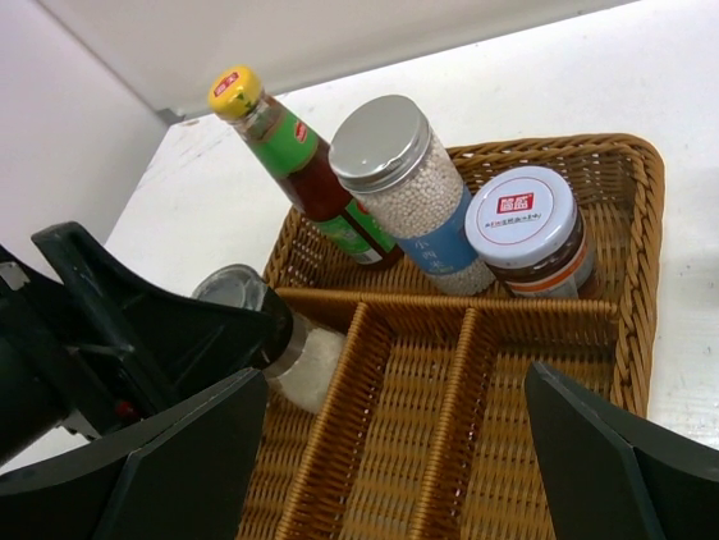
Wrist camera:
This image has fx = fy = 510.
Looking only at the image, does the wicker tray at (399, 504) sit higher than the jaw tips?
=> No
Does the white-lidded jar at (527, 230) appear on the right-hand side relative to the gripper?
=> Yes
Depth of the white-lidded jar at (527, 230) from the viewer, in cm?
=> 26.8 cm
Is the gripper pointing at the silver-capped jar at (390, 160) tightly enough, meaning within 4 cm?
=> Yes
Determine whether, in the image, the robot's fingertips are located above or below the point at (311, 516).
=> Above
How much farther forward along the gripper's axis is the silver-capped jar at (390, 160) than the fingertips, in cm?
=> 14.6 cm
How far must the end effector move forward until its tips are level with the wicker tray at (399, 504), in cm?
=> 3.4 cm
